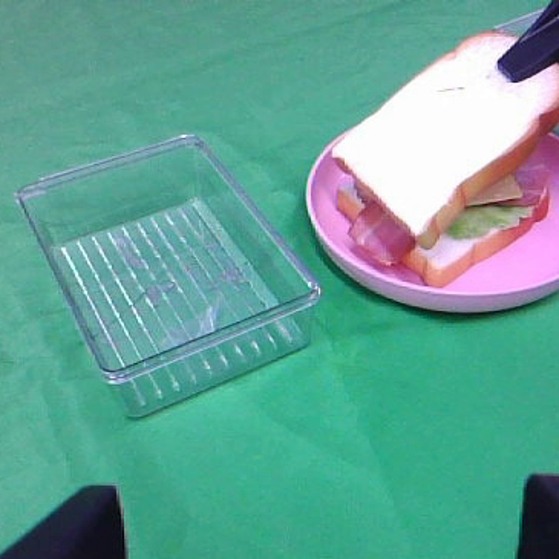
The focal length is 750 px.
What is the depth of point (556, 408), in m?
0.443
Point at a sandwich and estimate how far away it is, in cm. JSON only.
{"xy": [444, 187], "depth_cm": 46.0}
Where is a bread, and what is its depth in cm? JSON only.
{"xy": [461, 126], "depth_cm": 46.9}
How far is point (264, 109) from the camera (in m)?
0.660
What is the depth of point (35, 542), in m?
0.096
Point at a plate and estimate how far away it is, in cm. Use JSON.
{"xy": [539, 264], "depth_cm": 51.8}
